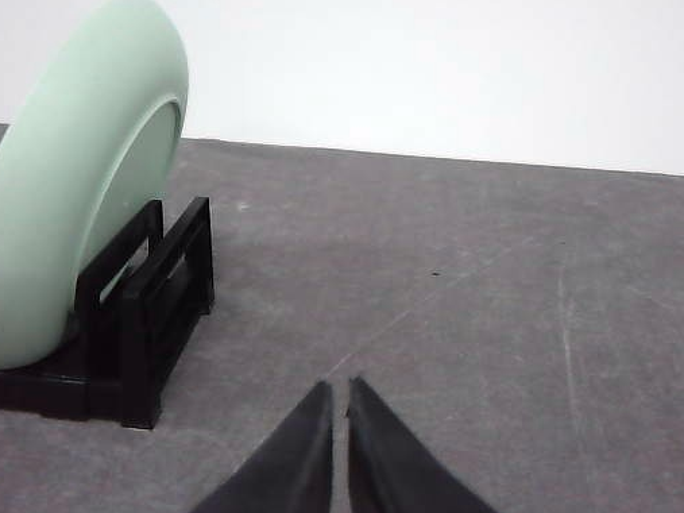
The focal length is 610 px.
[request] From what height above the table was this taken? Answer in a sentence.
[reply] The lens's height over the table is 22.3 centimetres.
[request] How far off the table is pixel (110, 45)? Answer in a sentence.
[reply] Relative to the table, the height of pixel (110, 45) is 17.9 centimetres.
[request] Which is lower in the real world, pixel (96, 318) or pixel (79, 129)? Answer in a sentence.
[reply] The one that's lower is pixel (96, 318).
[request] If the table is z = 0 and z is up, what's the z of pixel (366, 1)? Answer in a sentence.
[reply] Measured up from the table, pixel (366, 1) is at 16.1 centimetres.
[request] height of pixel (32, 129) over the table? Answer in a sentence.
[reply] Pixel (32, 129) is 15.3 centimetres above the table.
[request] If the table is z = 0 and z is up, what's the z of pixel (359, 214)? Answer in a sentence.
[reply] Pixel (359, 214) is 0.0 centimetres above the table.
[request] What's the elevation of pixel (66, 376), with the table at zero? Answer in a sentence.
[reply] Pixel (66, 376) is 2.5 centimetres above the table.
